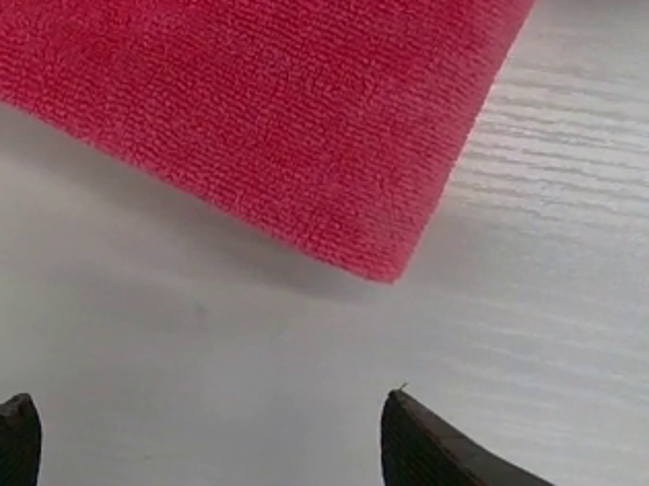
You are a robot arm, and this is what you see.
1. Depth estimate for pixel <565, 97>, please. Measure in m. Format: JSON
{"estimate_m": 0.186}
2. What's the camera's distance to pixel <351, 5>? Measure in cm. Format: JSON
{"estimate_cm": 15.5}
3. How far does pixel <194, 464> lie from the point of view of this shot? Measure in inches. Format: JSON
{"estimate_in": 7.9}
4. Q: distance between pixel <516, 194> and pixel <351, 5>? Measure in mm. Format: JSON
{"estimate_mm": 61}
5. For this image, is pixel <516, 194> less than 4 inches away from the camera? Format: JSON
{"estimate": false}
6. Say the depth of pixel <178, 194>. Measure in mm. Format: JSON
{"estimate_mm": 193}
